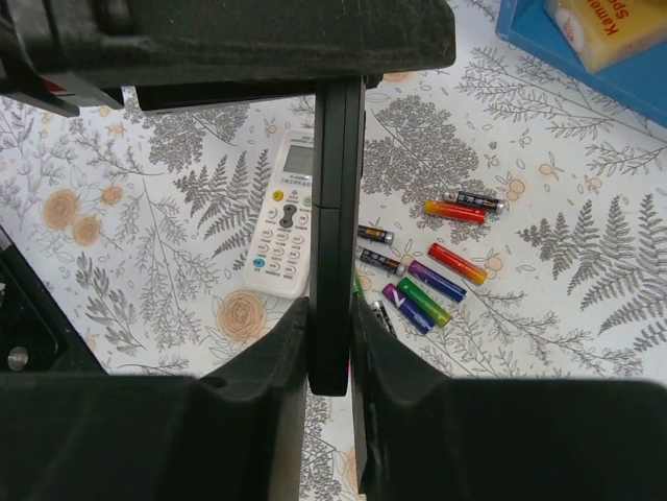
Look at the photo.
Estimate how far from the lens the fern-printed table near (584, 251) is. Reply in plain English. From the lens, the fern-printed table near (584, 251) is about 277 millimeters away.
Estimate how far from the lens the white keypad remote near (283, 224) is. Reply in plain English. From the lens, the white keypad remote near (283, 224) is about 303 millimeters away.
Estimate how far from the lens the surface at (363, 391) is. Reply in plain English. From the lens, the surface at (363, 391) is about 97 millimeters away.
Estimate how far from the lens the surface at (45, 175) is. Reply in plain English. From the lens, the surface at (45, 175) is about 396 millimeters away.
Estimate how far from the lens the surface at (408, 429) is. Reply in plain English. From the lens, the surface at (408, 429) is about 47 millimeters away.
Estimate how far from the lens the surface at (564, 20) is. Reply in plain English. From the lens, the surface at (564, 20) is about 287 millimeters away.
